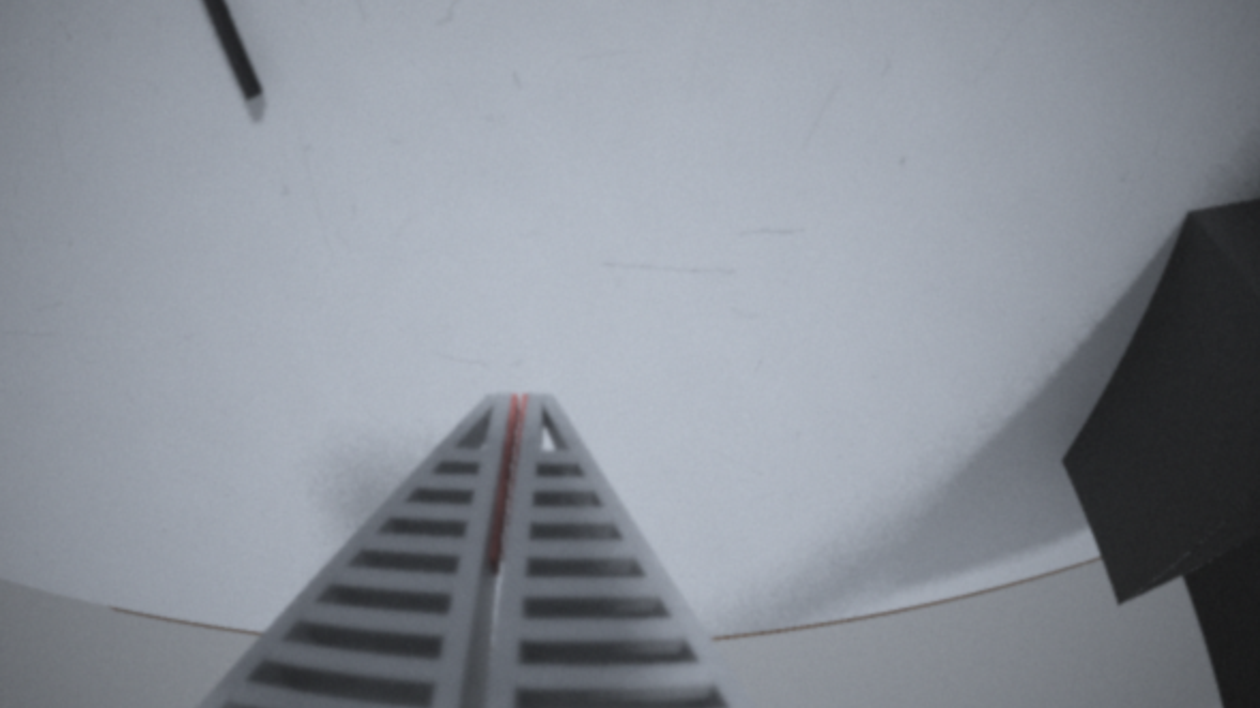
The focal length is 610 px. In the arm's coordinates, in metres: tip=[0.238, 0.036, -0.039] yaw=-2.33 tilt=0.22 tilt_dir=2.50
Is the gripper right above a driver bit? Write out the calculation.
Driver bit: at (229, 35)
Spot straight below the gripper: (530, 243)
Offset right in the picture ≈ -0.053 m
Offset up in the picture ≈ 0.056 m
Picture right, in the arm's axes = (cos(yaw), sin(yaw)) = (cos(-2.33), sin(-2.33)) = (-0.688, -0.725)
Picture up, in the arm's axes = (-sin(yaw), cos(yaw)) = (0.725, -0.688)
Move = offset right × picture right + offset up × picture up = -0.053 × (-0.688, -0.725) + 0.056 × (0.725, -0.688) = (0.077, 0.000) m
Goal = tip + move = (0.238, 0.036) + (0.077, 0.000) = (0.315, 0.036) m
Distance to move = √(0.077² + 0.000²) = 0.077 m
Lined up (within 0.02 m)? 0.077 ≥ 0.02, so no
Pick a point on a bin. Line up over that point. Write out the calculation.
Bin: at (1190, 409)
Spot straight below the gripper: (530, 243)
Offset right in the picture ≈ 0.213 m
Offset up in the picture ≈ -0.027 m
Picture right, in the arm's axes = (cos(yaw), sin(yaw)) = (cos(-2.33), sin(-2.33)) = (-0.688, -0.725)
Picture up, in the arm's axes = (-sin(yaw), cos(yaw)) = (0.725, -0.688)
Move = offset right × picture right + offset up × picture up = 0.213 × (-0.688, -0.725) + (-0.027) × (0.725, -0.688) = (-0.166, -0.136) m
Goal = tip + move = (0.238, 0.036) + (-0.166, -0.136) = (0.072, -0.100) m
Distance to move = √((-0.166)² + (-0.136)²) = 0.215 m
Lined up before the move (within 0.02 m)? 0.215 ≥ 0.02, so no
